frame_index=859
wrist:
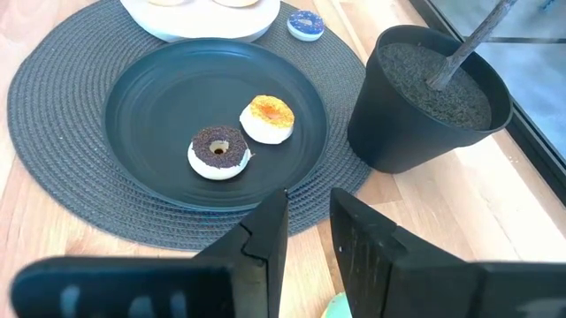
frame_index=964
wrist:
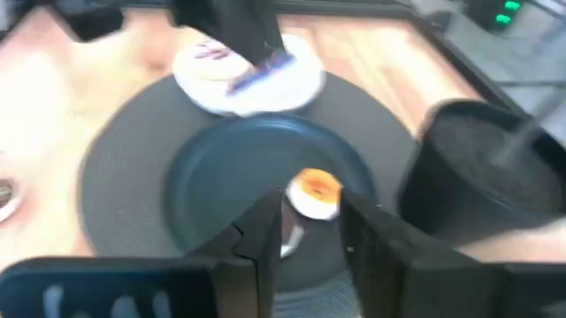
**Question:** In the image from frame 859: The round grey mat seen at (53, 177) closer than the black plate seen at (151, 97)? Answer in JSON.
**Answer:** {"answer": true}

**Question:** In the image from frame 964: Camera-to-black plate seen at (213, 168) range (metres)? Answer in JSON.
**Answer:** {"answer_m": 0.290}

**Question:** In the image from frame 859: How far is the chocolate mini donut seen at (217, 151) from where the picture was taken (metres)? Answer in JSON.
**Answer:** {"answer_m": 0.241}

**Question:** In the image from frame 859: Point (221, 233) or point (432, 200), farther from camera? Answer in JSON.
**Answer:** {"answer": "point (432, 200)"}

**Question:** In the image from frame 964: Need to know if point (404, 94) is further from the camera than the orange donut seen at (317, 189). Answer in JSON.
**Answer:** {"answer": true}

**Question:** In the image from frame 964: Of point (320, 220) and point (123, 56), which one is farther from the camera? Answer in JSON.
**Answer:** {"answer": "point (123, 56)"}

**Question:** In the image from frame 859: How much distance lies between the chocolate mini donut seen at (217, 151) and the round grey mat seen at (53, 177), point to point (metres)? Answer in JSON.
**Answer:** {"answer_m": 0.130}

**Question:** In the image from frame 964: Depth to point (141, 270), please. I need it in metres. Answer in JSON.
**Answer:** {"answer_m": 0.035}

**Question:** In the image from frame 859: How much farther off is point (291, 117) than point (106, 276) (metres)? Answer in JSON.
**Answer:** {"answer_m": 0.234}

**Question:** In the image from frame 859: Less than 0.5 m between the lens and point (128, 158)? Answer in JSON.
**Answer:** {"answer": true}

